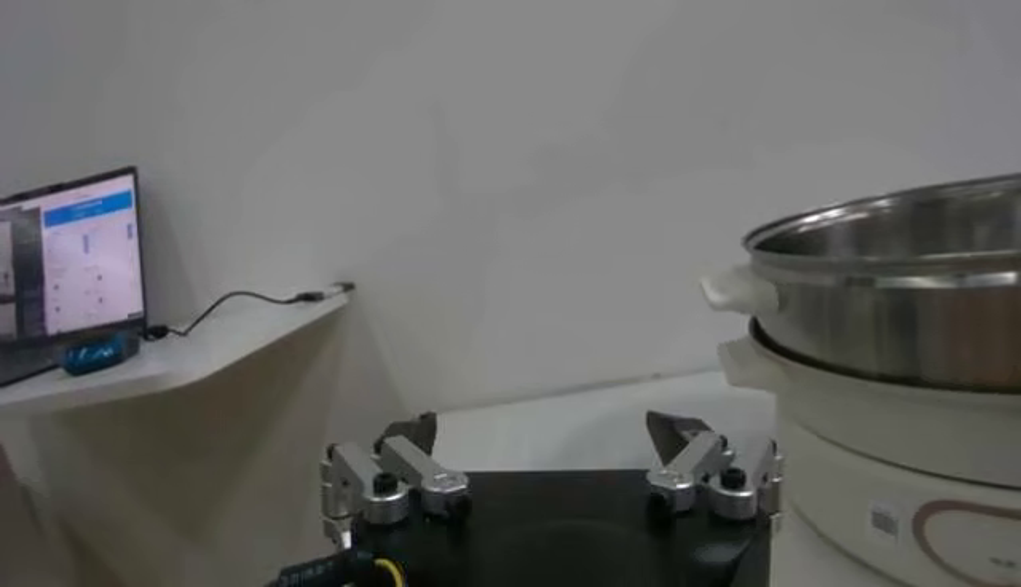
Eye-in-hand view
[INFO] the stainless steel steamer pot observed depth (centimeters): 26.6
